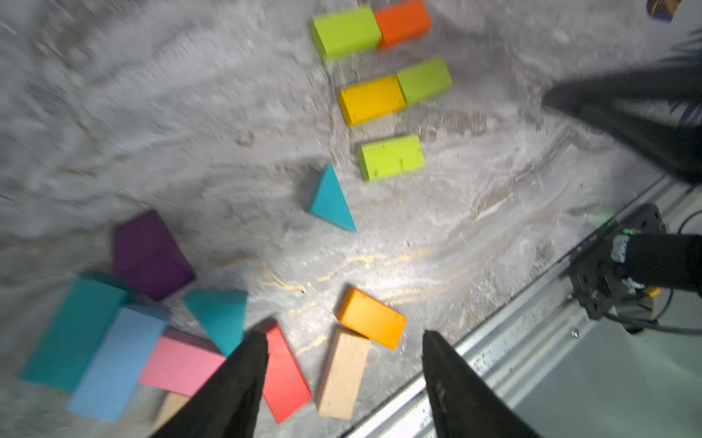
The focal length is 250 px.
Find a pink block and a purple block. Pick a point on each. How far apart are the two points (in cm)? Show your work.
Pink block: at (186, 358), depth ≈ 16.9 cm
Purple block: at (150, 263), depth ≈ 16.1 cm
Offset in the image plane ≈ 6.6 cm
Depth offset = 16.9 − 16.1 = 0.8 cm
Total distance = √(offset in the image plane² + depth offset²) = √(6.6² + 0.8²) = 6.6 cm
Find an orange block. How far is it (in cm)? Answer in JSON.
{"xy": [364, 315], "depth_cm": 20.9}
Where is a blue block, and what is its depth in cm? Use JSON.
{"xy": [106, 387], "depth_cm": 15.5}
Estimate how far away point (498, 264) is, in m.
0.272
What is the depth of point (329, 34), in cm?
21.6
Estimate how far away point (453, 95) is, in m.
0.267
